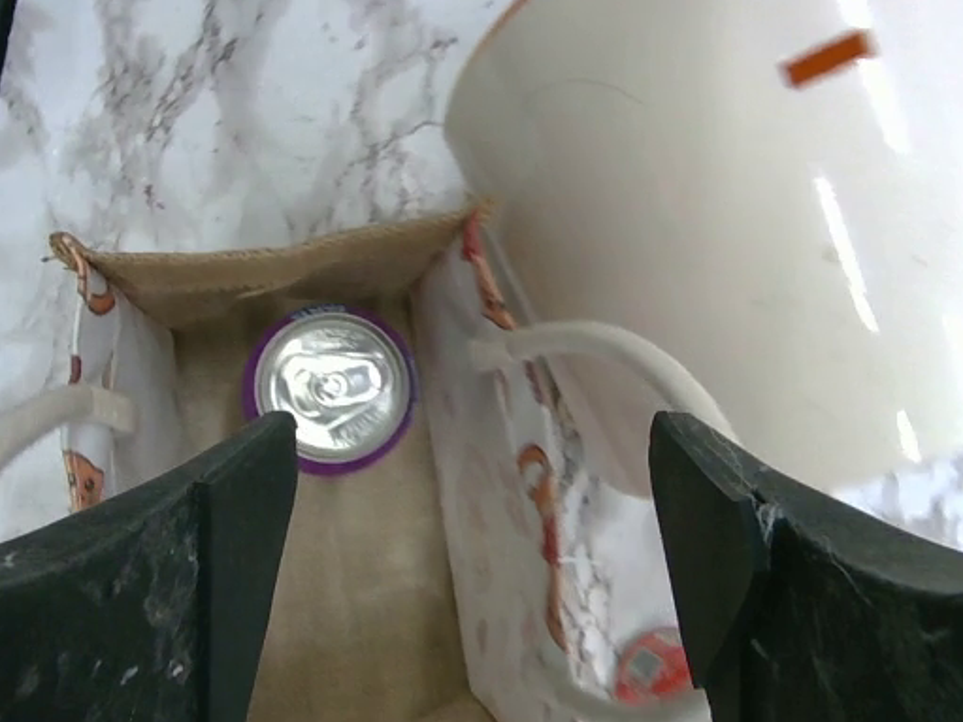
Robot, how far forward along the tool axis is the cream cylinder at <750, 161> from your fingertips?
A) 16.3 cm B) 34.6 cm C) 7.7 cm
C
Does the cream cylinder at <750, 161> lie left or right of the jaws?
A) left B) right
B
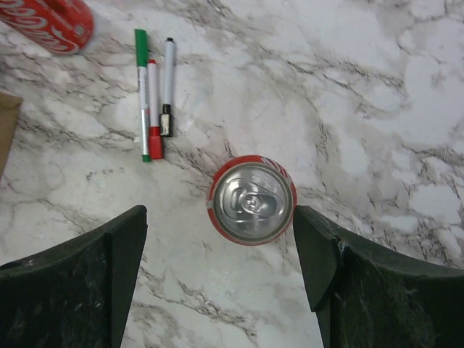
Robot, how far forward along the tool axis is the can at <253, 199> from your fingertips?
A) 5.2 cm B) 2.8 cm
B
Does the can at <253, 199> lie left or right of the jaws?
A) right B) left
A
